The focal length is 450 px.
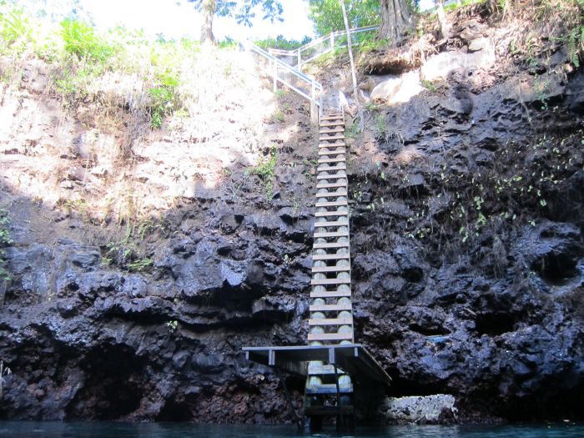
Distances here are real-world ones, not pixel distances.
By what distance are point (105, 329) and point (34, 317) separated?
49.3 inches

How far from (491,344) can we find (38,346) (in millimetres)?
7719

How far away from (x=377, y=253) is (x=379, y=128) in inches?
134

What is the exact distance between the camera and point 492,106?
989 centimetres

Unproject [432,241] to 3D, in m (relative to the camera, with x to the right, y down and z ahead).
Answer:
(2.76, 0.44, 8.80)

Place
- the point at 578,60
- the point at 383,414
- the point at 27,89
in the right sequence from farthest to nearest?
the point at 27,89 > the point at 578,60 > the point at 383,414

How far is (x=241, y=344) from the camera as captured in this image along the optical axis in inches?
332

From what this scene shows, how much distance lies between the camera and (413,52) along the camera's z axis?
11734 mm

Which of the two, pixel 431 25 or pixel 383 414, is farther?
pixel 431 25

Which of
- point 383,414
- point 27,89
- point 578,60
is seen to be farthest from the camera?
point 27,89

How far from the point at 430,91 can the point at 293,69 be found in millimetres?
3786

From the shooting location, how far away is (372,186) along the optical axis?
9758mm

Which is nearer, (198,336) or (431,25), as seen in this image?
(198,336)

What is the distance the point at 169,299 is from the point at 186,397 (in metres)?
1.81

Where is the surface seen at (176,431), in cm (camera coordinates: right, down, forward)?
(-170, 312, 658)

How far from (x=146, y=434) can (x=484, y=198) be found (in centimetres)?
730

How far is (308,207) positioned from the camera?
30.9 feet

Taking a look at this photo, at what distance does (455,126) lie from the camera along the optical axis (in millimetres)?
10023

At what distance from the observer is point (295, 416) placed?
6.36 meters

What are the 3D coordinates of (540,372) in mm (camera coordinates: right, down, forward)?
(3830, 2369, 6914)

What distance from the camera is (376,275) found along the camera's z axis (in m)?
8.52

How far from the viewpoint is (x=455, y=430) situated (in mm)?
6234

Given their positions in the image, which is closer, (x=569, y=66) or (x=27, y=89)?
(x=569, y=66)
